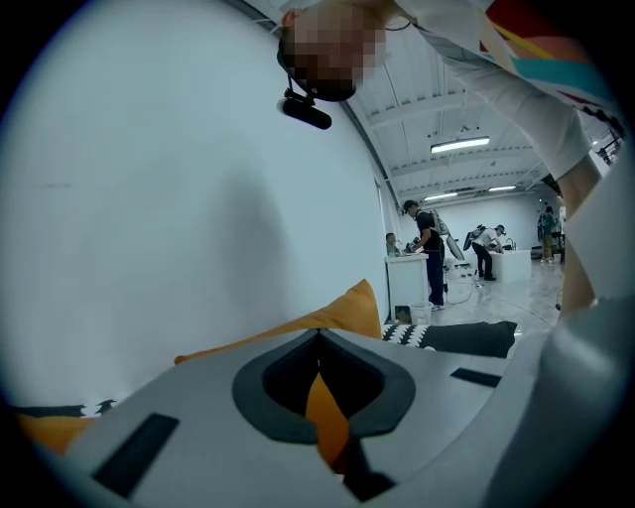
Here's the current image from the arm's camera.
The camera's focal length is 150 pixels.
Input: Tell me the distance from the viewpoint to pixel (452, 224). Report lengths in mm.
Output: Estimated at 4611 mm.
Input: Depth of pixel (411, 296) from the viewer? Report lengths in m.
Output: 1.675 m from the camera.
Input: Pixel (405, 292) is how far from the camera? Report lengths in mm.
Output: It's about 1720 mm away.
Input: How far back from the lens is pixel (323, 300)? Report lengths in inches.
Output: I'd estimate 24.6 in.
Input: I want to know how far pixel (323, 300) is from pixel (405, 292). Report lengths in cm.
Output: About 157.0 cm.
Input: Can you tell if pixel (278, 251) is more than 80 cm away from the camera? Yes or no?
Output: no
